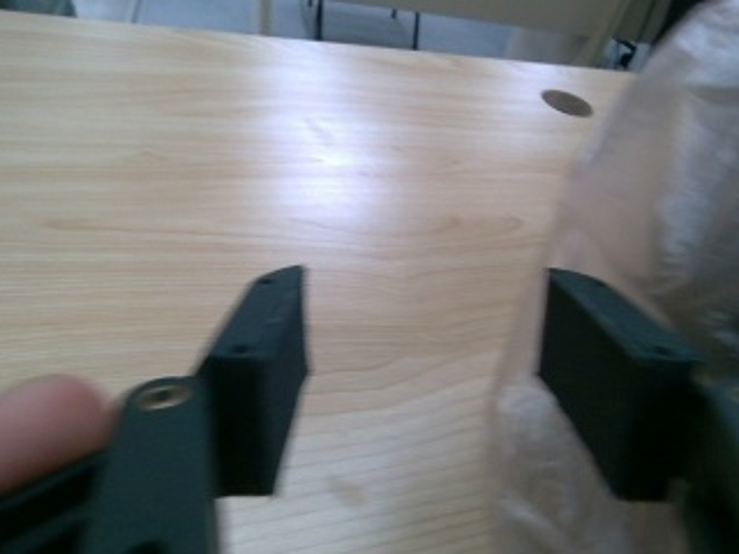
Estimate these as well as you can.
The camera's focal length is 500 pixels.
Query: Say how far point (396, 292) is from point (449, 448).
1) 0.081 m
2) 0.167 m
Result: 1) 0.081 m
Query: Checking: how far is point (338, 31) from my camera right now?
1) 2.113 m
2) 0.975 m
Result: 1) 2.113 m
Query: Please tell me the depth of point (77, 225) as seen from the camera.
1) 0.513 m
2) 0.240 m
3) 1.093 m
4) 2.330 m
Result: 2) 0.240 m
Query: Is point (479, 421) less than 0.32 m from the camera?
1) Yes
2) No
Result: 1) Yes
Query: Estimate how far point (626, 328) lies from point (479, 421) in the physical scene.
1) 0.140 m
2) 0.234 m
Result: 1) 0.140 m
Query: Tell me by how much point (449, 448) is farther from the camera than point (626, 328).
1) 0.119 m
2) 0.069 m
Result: 1) 0.119 m
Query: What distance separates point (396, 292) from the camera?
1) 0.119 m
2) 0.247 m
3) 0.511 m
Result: 2) 0.247 m
